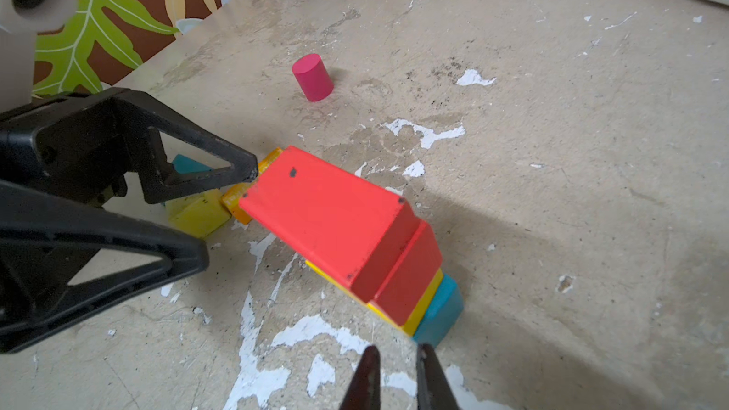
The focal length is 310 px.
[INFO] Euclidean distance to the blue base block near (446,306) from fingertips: 1.9 inches
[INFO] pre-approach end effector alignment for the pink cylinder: Left: 3.0 inches, then up: 1.9 inches
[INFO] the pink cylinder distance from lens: 11.2 inches
